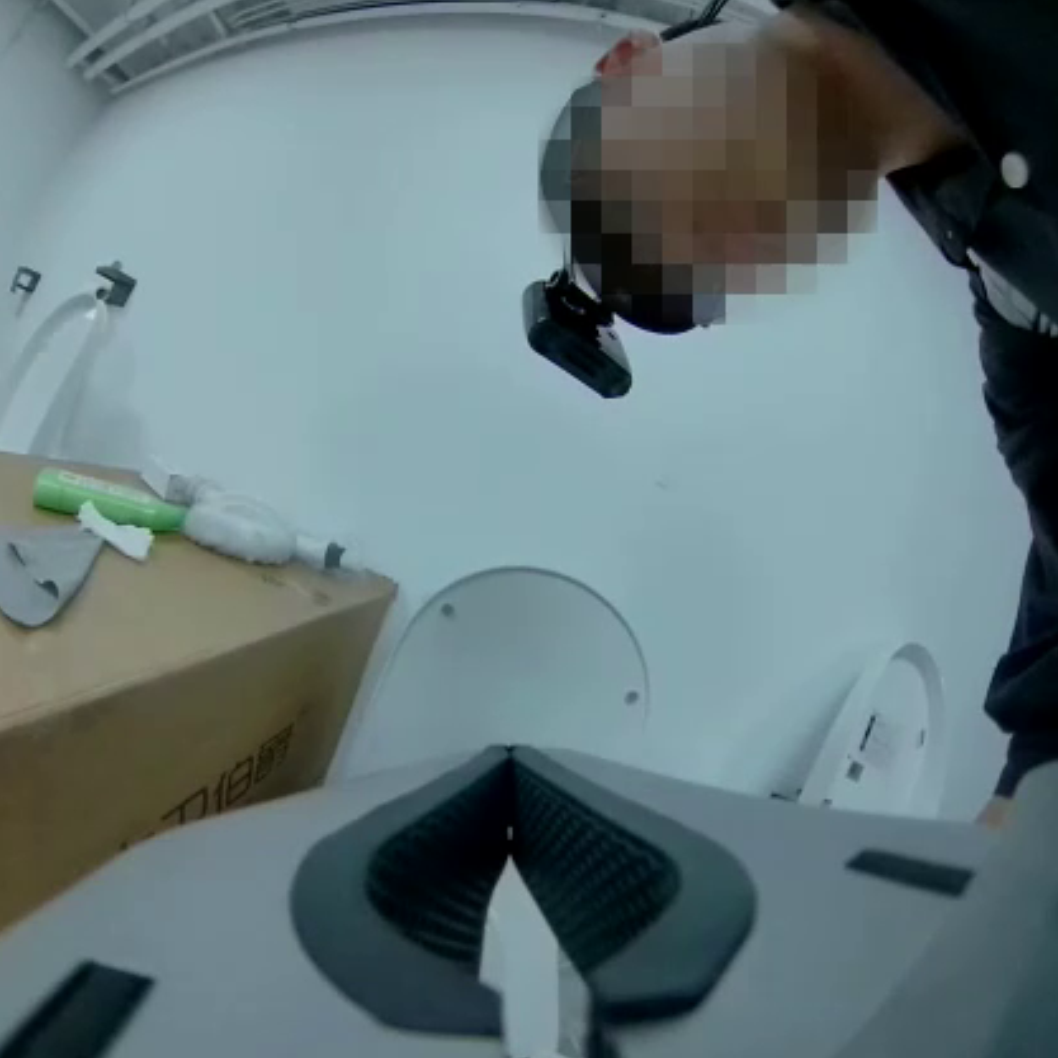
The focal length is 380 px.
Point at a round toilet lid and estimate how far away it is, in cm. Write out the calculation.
Pixel: (513, 658)
Edges: (387, 672), (642, 658)
Apparent size = √((642 − 387)² + (672 − 658)²) = 255 px
Real size ≈ 33.0 cm
Distance = focal length × real size / apparent size = 380 × 33.0 / 255 = 49.2 cm
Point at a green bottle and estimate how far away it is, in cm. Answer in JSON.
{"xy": [163, 516], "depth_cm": 44.1}
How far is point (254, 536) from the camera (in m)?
0.51
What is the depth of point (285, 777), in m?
0.54
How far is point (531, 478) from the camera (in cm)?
69.5
